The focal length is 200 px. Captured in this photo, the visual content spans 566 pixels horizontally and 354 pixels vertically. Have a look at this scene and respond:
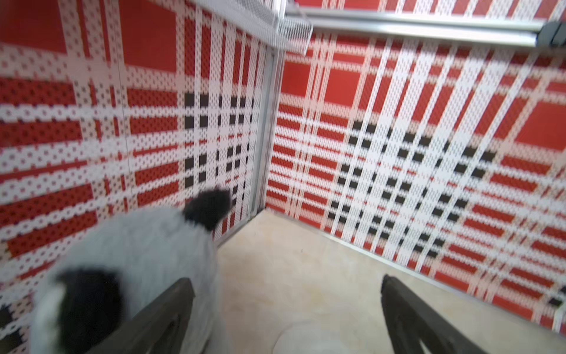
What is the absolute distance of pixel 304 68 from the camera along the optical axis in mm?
461

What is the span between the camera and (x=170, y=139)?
0.996ft

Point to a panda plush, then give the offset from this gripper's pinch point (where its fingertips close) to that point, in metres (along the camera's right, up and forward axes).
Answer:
[137,260], offset (-0.081, 0.007, 0.012)

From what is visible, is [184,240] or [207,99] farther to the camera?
[207,99]

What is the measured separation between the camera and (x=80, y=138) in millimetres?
209

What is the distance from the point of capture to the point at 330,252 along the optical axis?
468 millimetres

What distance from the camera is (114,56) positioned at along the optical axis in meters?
0.214

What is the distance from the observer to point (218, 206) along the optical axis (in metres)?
0.160

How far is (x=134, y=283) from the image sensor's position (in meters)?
0.101

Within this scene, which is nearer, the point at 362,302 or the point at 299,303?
the point at 299,303

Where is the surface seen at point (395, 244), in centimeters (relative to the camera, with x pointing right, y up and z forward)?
(28.1, -16.7, 51.3)

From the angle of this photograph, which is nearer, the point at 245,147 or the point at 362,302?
the point at 362,302

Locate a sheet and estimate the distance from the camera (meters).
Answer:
(306, 337), 0.290 meters

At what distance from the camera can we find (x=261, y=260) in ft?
1.339

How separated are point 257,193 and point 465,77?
52.2 centimetres

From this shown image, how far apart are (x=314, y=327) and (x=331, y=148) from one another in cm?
34.8

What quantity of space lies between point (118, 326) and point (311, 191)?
0.493m

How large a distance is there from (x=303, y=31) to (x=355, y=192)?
0.367 m

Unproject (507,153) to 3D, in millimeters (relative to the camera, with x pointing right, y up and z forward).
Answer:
(416, 37, 373)
